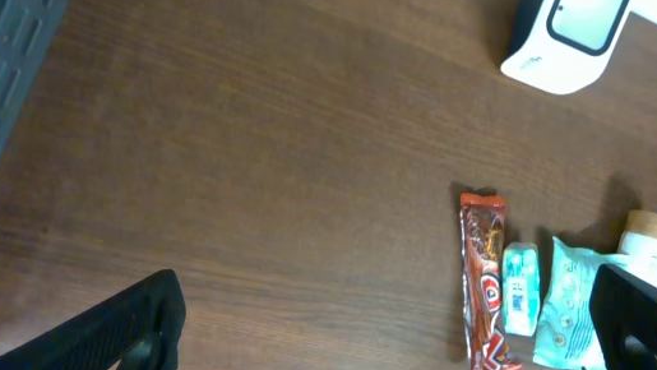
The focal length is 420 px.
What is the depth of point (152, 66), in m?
0.343
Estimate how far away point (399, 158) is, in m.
0.401
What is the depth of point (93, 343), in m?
0.067
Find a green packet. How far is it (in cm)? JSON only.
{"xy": [521, 258], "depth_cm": 38.8}
